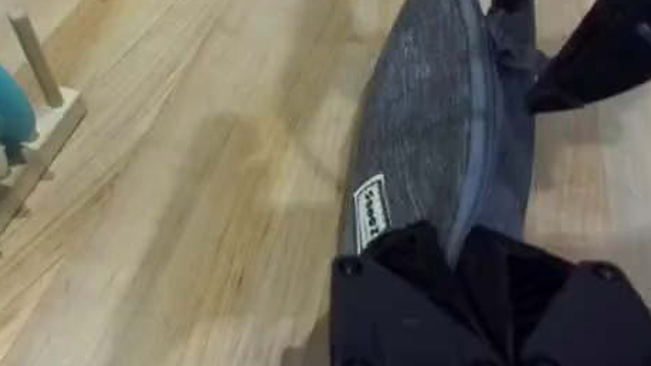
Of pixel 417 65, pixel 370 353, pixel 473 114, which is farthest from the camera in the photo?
pixel 417 65

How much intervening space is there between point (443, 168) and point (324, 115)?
12.4 cm

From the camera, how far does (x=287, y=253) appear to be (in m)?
0.26

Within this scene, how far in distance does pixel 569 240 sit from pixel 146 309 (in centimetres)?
22.7

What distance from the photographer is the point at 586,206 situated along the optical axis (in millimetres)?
308

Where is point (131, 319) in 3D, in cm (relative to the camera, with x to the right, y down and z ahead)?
(-8.8, 6.2, 23.1)

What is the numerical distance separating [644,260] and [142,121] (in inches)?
11.67

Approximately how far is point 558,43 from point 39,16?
1.229 feet

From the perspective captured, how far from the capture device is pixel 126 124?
299mm

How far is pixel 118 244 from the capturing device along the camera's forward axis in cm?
25.3

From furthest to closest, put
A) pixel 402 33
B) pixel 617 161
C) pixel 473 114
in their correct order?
1. pixel 617 161
2. pixel 402 33
3. pixel 473 114

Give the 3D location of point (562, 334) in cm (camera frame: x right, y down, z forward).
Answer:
(5.1, 3.3, 11.2)

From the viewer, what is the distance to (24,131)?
0.24m

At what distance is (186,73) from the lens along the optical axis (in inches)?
13.02

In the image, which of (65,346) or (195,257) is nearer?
(65,346)

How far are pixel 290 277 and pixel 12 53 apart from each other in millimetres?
228

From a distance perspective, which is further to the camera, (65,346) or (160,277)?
(160,277)

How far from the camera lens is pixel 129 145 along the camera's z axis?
29.0 cm

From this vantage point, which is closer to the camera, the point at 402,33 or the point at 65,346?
the point at 65,346

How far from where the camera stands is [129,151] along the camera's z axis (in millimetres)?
287

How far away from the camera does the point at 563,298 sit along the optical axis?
0.12 metres

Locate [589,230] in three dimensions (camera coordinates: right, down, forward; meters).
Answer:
(0.151, 0.027, 0.297)

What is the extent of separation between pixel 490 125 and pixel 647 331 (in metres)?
0.12
